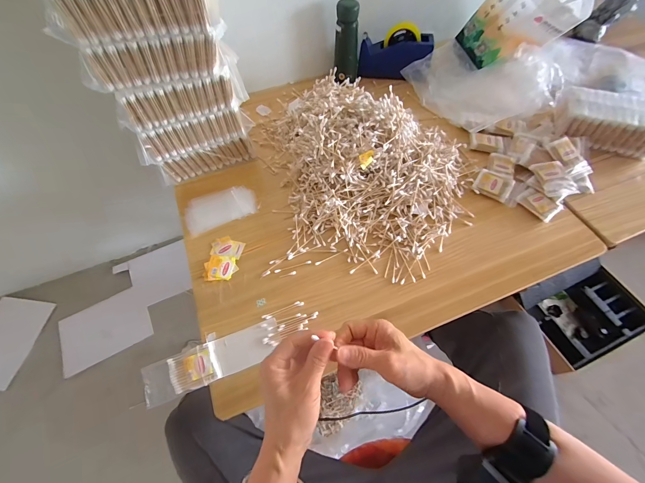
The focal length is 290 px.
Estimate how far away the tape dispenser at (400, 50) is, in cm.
81.6
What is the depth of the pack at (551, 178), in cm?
61.8
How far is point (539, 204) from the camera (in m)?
0.60
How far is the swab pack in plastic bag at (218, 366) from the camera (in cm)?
49.4
